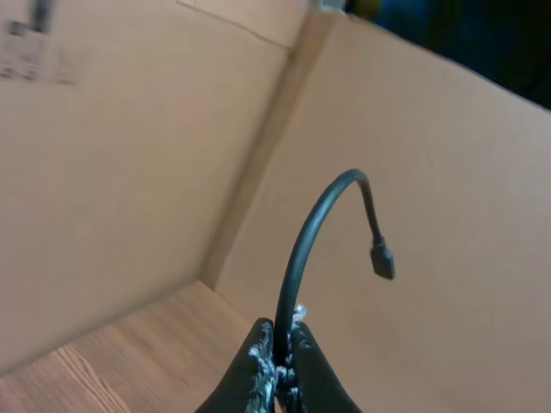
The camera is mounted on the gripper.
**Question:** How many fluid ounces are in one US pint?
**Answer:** 16 fluid ounces

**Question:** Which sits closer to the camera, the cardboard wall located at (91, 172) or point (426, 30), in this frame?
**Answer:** The cardboard wall located at (91, 172)

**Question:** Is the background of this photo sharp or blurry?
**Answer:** Blurry

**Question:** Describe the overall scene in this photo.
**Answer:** A dark, curved, hook-like cable or tube with a small blunt tip rises from between black gripper fingers at the bottom of the view. Behind it are plain tan surfaces that look like the inside of a cardboard box, with some dark printed marks at the upper left. A dark area shows in the top right corner.

